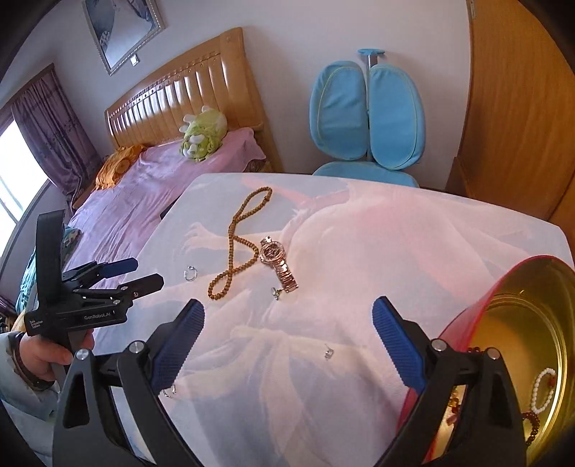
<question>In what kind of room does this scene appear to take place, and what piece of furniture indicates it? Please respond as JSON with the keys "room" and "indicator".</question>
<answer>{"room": "bedroom", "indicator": "bed with a wooden headboard"}</answer>
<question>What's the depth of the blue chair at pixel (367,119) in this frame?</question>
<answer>approx. 0.685m</answer>
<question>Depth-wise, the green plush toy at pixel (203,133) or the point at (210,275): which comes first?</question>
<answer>the point at (210,275)</answer>
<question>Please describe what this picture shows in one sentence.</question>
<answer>Several pieces of jewellery, including a watch and a beaded strand, lie spread out on a pale table beside a round container, with black gripper fingers in the foreground and a bed and a blue chair in the background.</answer>
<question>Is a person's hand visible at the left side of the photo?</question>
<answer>Yes, a hand is visible there, holding a black device.</answer>
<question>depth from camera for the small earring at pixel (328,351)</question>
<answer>approx. 0.190m</answer>
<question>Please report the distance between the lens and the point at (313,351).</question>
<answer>approx. 0.193m</answer>
